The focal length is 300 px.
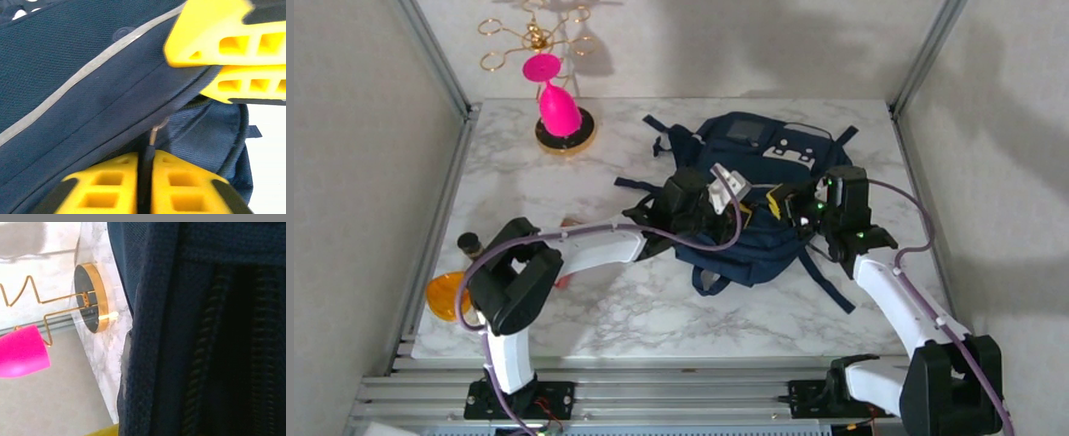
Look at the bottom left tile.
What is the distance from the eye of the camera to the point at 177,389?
0.062m

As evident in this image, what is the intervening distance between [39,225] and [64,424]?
0.524m

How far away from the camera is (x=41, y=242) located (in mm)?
621

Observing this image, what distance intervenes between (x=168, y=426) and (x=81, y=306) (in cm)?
65.1

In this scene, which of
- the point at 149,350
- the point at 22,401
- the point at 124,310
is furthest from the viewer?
the point at 22,401

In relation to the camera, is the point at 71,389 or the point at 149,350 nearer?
the point at 149,350

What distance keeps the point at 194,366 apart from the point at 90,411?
841 mm

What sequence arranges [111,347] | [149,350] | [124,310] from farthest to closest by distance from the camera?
1. [111,347]
2. [124,310]
3. [149,350]

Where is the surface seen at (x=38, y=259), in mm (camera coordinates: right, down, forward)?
(-234, -155, 665)

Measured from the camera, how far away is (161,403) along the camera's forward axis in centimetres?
6.1

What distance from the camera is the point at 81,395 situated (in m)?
0.872

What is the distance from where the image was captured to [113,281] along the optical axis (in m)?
0.544

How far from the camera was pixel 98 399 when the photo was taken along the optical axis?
879mm

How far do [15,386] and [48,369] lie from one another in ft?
0.326

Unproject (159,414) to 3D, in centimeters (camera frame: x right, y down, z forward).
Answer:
(0.3, 1.7, 6.2)

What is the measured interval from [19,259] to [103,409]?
0.471m

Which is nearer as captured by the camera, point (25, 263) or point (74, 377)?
point (25, 263)

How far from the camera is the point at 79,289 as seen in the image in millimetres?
679

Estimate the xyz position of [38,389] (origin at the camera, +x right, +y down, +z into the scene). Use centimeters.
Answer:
(-29.5, 17.2, 84.6)

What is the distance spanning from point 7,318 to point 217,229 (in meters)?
0.849

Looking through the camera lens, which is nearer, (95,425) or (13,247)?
(13,247)

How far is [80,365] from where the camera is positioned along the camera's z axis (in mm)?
912

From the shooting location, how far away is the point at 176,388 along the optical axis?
0.204 feet
